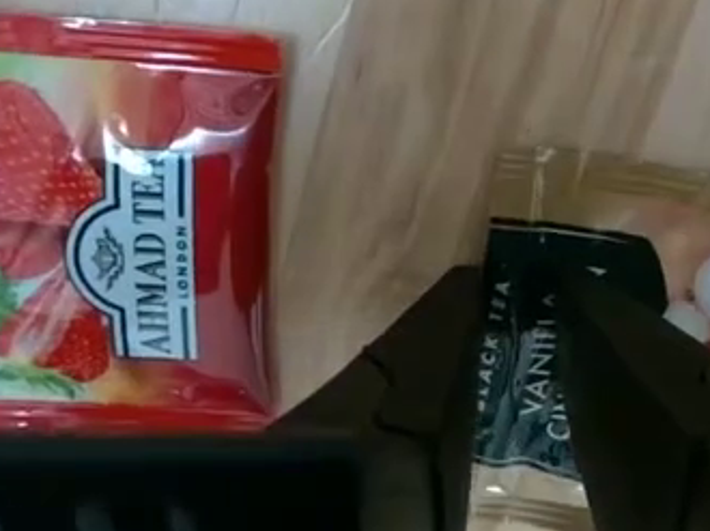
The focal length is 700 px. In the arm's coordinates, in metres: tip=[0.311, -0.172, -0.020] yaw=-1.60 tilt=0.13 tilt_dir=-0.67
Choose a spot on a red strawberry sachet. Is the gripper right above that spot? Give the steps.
Red strawberry sachet: pixel (20, 158)
Where the gripper would land: (522, 300)
Gap right in the picture ≈ -0.067 m
Gap up in the picture ≈ 0.027 m
Picture right, in the arm's axes = (cos(yaw), sin(yaw)) = (cos(-1.60), sin(-1.60)) = (-0.029, -1.000)
Picture up, in the arm's axes = (-sin(yaw), cos(yaw)) = (1.000, -0.029)
Move = gap right × picture right + gap up × picture up = -0.067 × (-0.029, -1.000) + 0.027 × (1.000, -0.029) = (0.029, 0.066) m
Target = tip + move = (0.311, -0.172) + (0.029, 0.066) = (0.340, -0.106) m
Distance to move = √(0.029² + 0.066²) = 0.072 m
Lined up (within 0.02 m)? 0.072 ≥ 0.02, so no
